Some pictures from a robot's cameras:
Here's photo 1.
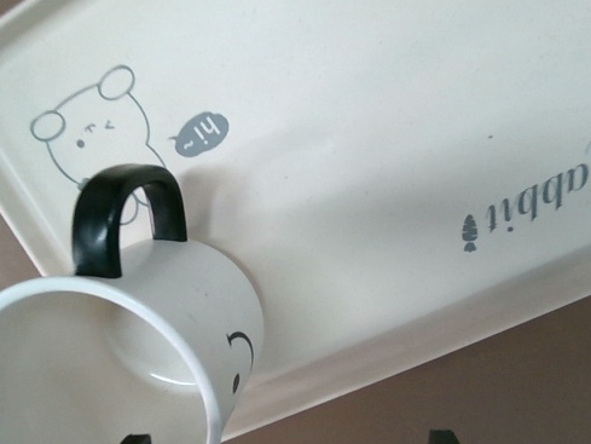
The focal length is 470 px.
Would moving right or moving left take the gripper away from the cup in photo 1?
Right.

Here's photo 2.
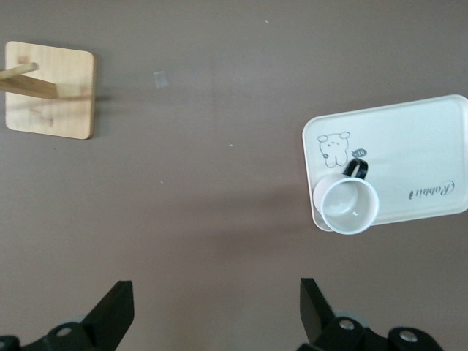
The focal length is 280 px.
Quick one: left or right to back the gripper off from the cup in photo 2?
Left.

